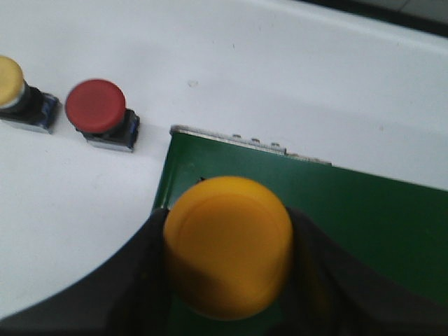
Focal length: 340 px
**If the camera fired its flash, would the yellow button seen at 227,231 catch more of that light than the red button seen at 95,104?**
Yes

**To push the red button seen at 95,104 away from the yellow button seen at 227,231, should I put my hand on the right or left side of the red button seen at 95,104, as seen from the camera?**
Right

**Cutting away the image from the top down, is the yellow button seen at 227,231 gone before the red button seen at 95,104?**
No

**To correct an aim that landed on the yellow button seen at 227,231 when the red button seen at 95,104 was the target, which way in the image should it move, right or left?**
Left

